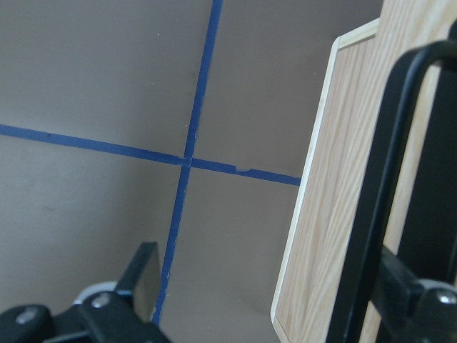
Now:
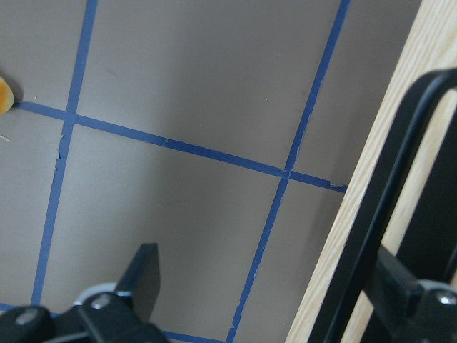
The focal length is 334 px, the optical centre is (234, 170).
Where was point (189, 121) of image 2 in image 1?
[71, 113]
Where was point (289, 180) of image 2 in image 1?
[191, 168]
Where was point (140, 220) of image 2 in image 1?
[29, 226]
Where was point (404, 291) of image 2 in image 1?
on the gripper
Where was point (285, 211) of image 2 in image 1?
[192, 202]
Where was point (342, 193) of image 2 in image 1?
[252, 178]
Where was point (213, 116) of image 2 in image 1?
[96, 106]
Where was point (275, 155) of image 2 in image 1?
[171, 142]
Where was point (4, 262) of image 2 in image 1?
out of view
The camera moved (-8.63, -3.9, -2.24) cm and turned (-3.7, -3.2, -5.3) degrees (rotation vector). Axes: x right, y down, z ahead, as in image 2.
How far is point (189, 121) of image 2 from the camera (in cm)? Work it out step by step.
Same point in image 1: (71, 113)
Lens distortion: small
Without the rotation = (71, 113) rotated by (3.7, 3.2, 5.3) degrees = (98, 78)
Parallax in x = 98 - 189 = -91 px
Pixels from centre = 98 - 234 = -136 px
Depth = (focal length × move right - pixels from centre × move ahead) / parallax = (334 × (-8.63) - (-136) × (-2.24)) / (-91) = (-2882.42 - 304.64) / (-91) = -3187.06 / (-91) = 35.0 cm
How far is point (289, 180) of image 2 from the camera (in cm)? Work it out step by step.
Same point in image 1: (191, 168)
Lens distortion: small
Without the rotation = (191, 168) rotated by (3.7, 3.2, 5.3) degrees = (211, 143)
Parallax in x = 211 - 289 = -78 px
Pixels from centre = 211 - 234 = -23 px
Depth = (focal length × move right - pixels from centre × move ahead) / parallax = (334 × (-8.63) - (-23) × (-2.24)) / (-78) = (-2882.42 - 51.52) / (-78) = -2933.94 / (-78) = 37.6 cm
